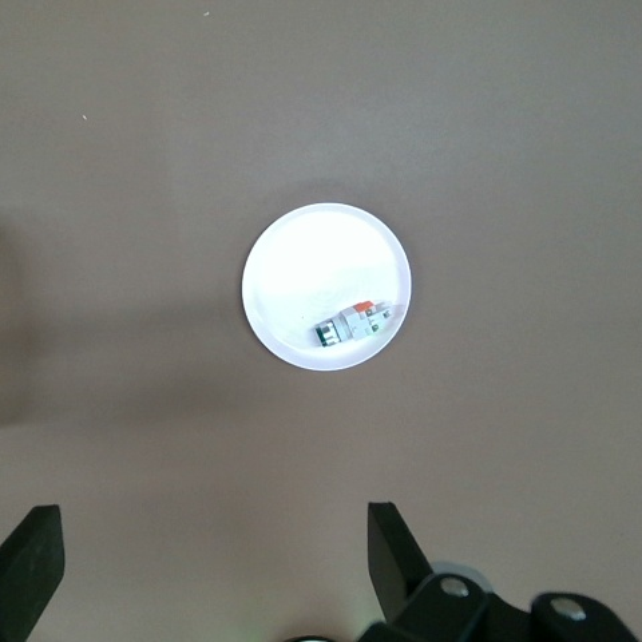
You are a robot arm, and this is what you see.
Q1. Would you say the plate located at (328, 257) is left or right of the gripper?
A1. Right.

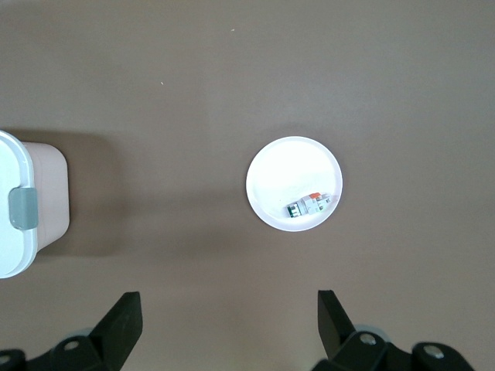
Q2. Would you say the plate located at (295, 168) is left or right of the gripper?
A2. Right.

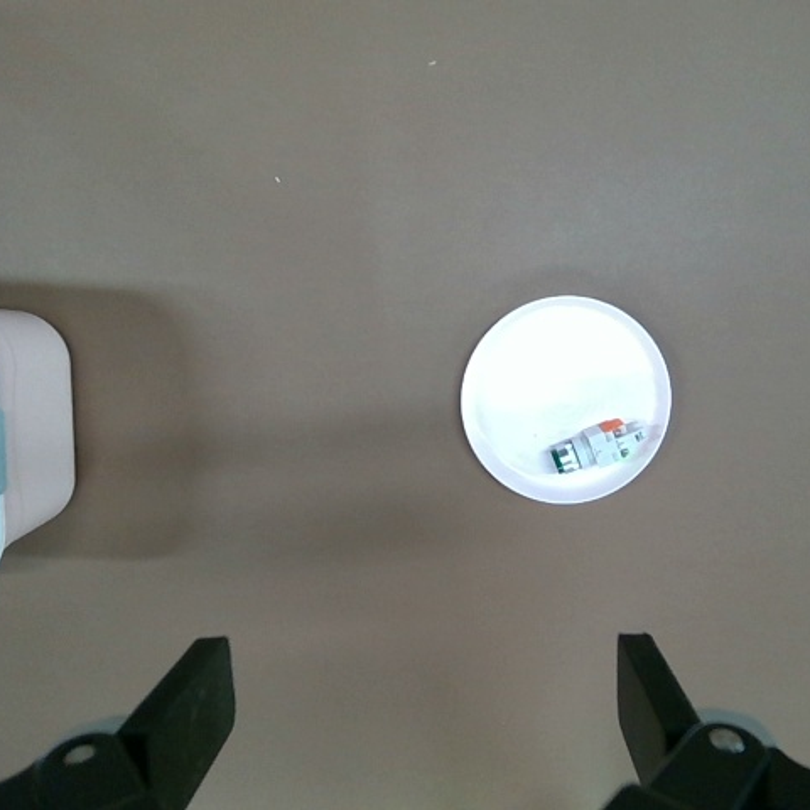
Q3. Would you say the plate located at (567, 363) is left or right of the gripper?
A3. Right.

